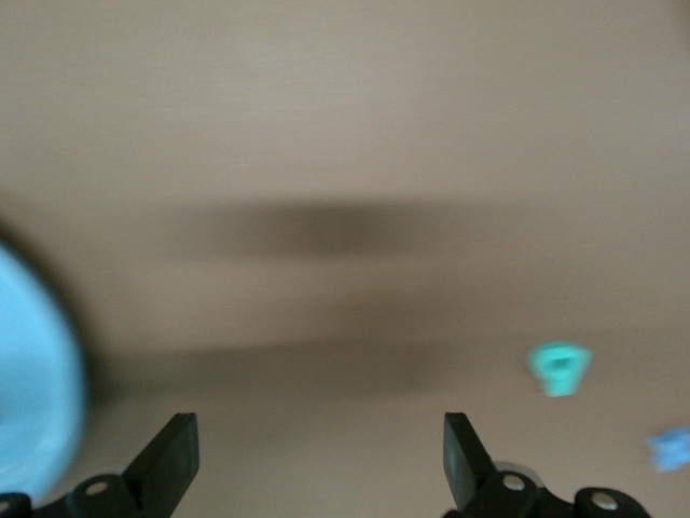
(1) The spot at pixel 637,295 is it farther from camera than the spot at pixel 640,31? True or false?
Solution: True.
